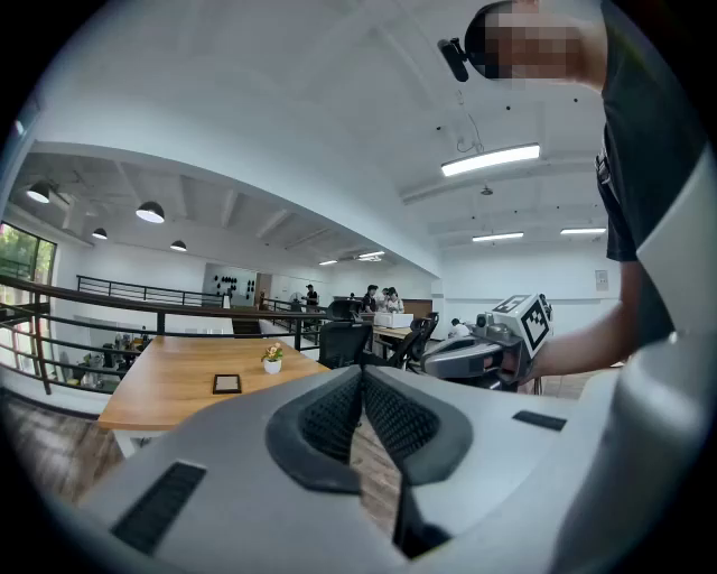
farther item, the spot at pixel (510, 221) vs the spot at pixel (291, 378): spot at pixel (510, 221)
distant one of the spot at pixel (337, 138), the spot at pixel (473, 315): spot at pixel (473, 315)
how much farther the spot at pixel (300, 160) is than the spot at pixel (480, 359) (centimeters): 152
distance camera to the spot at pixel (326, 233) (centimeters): 521
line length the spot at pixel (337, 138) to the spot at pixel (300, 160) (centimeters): 88
